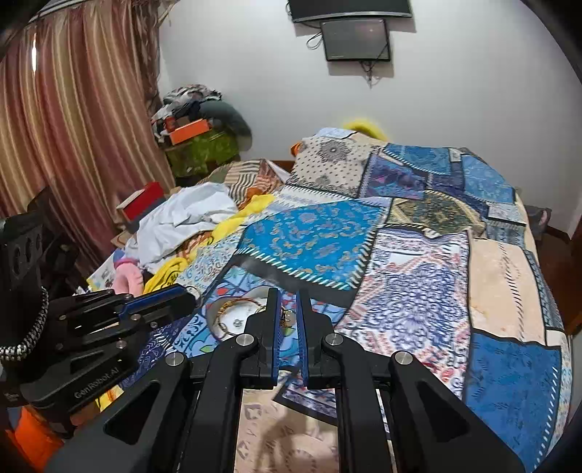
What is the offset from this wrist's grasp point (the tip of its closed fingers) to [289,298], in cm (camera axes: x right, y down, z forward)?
(0.7, 4.4, 17.7)

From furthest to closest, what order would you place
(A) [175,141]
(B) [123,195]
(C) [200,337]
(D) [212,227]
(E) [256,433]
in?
(B) [123,195] → (A) [175,141] → (D) [212,227] → (C) [200,337] → (E) [256,433]

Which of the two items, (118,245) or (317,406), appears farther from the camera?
(118,245)

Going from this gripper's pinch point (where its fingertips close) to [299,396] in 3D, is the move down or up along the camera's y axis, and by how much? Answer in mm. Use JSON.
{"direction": "down", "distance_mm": 99}

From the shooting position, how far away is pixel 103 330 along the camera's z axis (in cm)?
9.5

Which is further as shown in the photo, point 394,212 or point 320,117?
point 320,117

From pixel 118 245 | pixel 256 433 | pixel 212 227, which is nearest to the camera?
pixel 256 433

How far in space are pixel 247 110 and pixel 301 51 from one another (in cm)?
64.5

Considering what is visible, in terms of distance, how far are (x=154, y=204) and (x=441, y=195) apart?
125.0cm

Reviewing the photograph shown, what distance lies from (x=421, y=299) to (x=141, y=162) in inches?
75.26

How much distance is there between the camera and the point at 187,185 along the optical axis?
1.688 m

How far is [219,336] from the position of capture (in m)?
0.244

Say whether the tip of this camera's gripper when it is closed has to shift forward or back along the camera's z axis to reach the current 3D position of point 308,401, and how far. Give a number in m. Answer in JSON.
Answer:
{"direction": "forward", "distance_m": 0.027}

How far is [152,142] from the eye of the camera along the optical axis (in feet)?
4.783

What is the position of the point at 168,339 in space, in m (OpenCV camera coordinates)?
(-0.170, 0.145, 0.277)

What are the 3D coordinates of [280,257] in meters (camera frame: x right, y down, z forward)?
(-0.004, 0.026, 0.359)

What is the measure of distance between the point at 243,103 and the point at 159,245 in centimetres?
135.6

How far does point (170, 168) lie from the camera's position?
5.317 feet

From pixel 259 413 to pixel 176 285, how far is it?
0.438ft

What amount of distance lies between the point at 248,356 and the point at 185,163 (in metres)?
1.748

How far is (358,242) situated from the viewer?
1.148 ft

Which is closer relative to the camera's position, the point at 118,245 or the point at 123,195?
the point at 118,245

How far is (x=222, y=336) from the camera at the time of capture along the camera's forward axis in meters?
0.244

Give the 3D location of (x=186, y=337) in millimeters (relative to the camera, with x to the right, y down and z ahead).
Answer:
(-135, 135, 270)

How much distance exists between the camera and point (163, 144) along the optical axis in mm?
1448

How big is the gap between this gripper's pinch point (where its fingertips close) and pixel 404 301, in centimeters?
16.1

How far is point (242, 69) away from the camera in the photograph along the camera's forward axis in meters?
1.301
